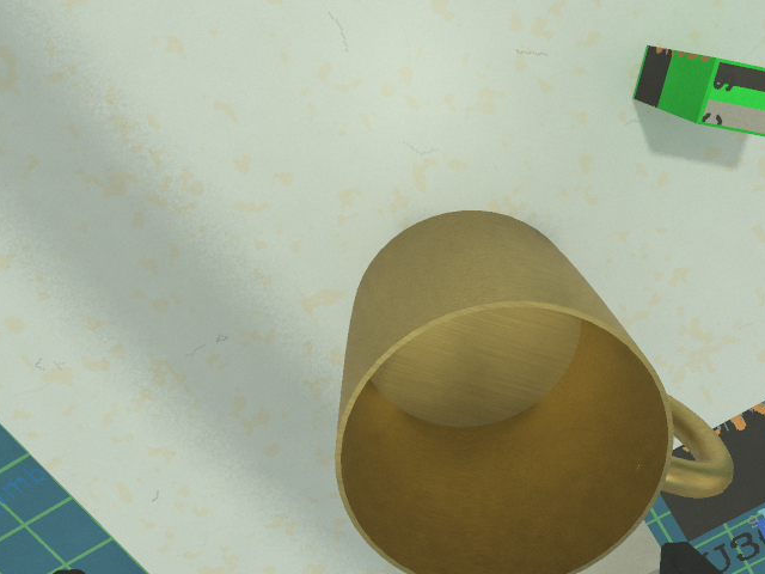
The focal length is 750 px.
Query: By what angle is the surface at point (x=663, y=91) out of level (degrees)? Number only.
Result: 90
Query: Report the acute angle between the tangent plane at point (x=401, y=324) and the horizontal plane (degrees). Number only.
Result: 90
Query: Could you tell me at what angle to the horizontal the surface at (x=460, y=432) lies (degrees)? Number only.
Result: 86
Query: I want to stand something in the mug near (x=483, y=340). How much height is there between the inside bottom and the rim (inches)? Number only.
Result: 3.1
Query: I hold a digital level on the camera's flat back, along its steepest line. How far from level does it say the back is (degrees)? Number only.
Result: 21
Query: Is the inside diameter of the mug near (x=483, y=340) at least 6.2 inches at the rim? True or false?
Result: False
